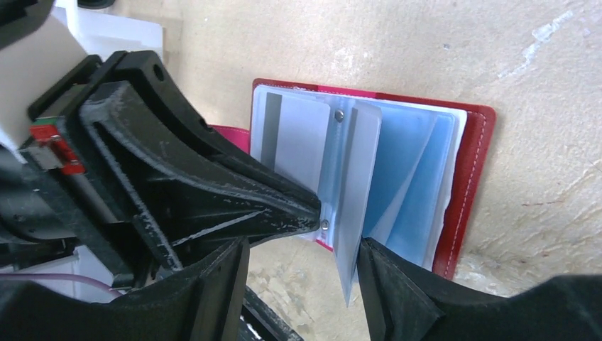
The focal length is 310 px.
Of the pair the point at (451, 116) and the point at (379, 236), the one farther out is the point at (379, 236).
Between the point at (64, 81) and the point at (435, 180), the distance is 15.8 centimeters.
Seen from the camera, of the point at (64, 81) and the point at (435, 180) the further one is the point at (435, 180).
The point at (113, 207) is at a depth of 11.8 centimeters.
Relative to the camera, the point at (554, 35) sits at a depth of 11.8 centimeters.
The camera sees the point at (188, 272) at a depth of 9.2 centimeters.
